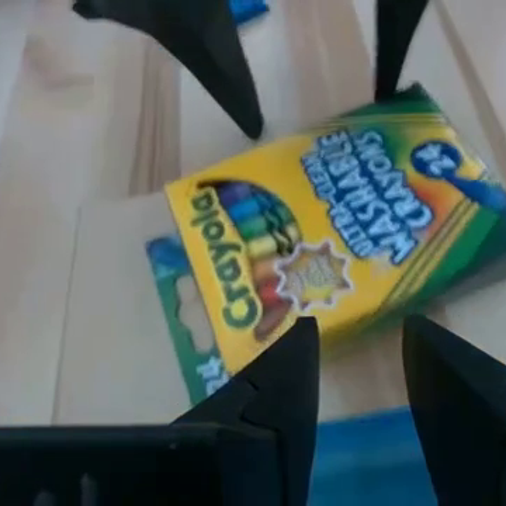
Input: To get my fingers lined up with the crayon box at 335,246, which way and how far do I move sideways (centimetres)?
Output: 0.5 left
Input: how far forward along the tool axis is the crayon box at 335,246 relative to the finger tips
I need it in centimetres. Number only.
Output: 3.5
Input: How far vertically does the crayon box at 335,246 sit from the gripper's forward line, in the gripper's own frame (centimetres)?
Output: 1.1 up
